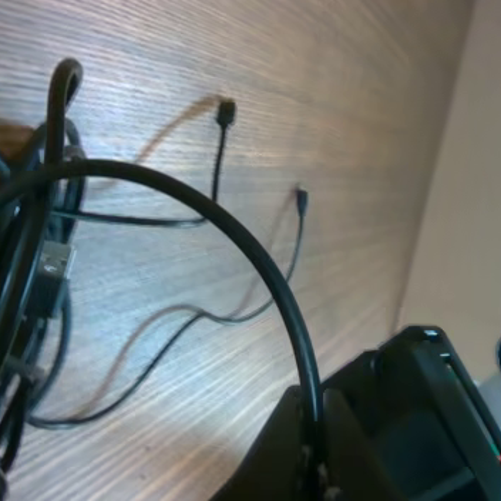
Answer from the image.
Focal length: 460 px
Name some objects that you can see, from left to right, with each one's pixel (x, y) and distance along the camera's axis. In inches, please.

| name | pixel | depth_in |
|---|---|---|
| black cable | [66, 315] | 8.4 |
| black cable | [199, 313] | 12.4 |
| black cable | [225, 115] | 10.9 |

